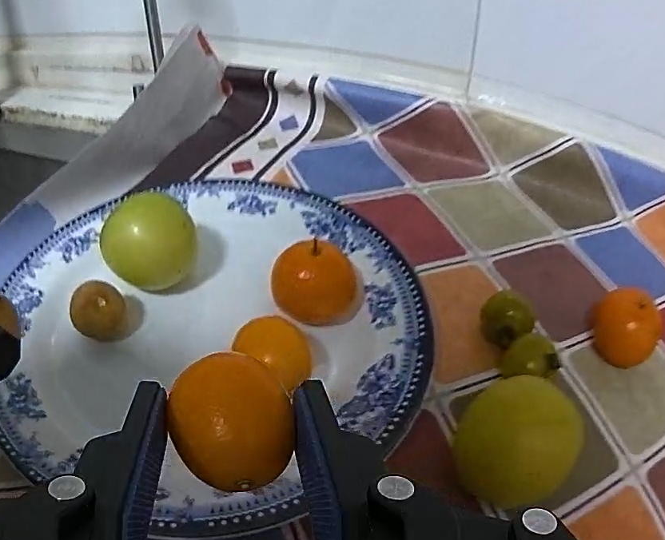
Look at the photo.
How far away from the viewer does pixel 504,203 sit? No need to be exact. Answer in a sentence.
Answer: Along the camera's viewing axis, pixel 504,203 is 0.34 metres out.
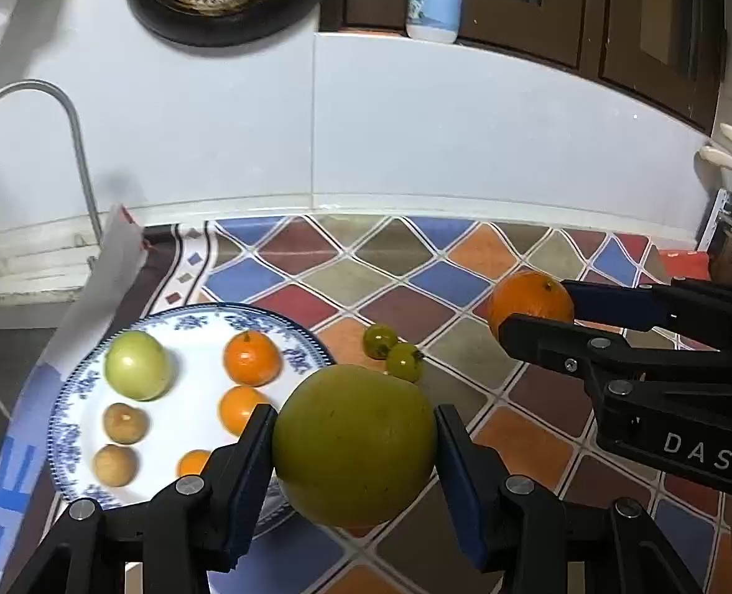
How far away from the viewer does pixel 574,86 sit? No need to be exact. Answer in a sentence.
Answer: Along the camera's viewing axis, pixel 574,86 is 0.38 metres out.
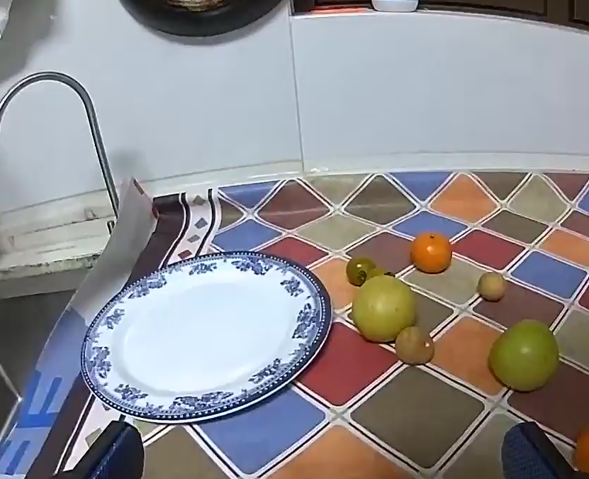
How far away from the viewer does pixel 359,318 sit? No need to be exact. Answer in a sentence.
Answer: Along the camera's viewing axis, pixel 359,318 is 0.32 metres out.
